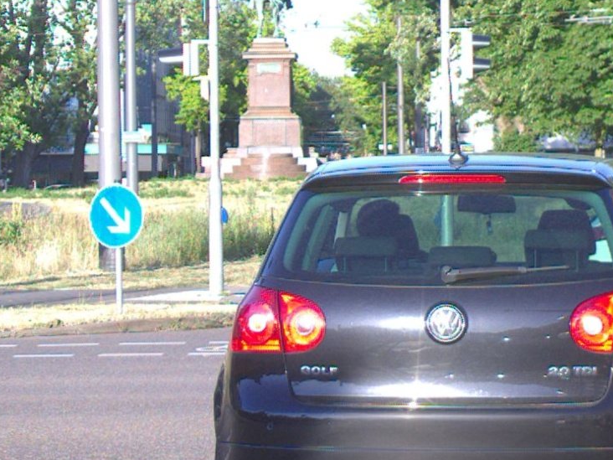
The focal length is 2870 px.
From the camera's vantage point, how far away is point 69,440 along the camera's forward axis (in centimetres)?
1492

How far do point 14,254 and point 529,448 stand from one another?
3243cm

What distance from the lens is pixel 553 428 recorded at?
30.4 ft

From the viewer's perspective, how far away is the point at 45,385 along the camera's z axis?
61.1 feet

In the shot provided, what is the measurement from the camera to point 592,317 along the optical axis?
933cm

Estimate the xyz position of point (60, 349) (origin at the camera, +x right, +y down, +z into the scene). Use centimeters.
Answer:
(-196, 95, 2295)

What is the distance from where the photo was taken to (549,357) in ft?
30.3

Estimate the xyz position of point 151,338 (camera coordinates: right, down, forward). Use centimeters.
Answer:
(-130, 91, 2419)

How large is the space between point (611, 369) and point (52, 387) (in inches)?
374

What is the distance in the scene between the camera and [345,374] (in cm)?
940

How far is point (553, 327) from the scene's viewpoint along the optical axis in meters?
9.31

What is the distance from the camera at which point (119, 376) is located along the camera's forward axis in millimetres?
19505

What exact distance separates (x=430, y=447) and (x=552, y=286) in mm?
654

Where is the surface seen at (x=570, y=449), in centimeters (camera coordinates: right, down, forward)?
(84, 69, 918)

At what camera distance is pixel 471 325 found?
9333 millimetres

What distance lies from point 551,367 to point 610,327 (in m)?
0.30
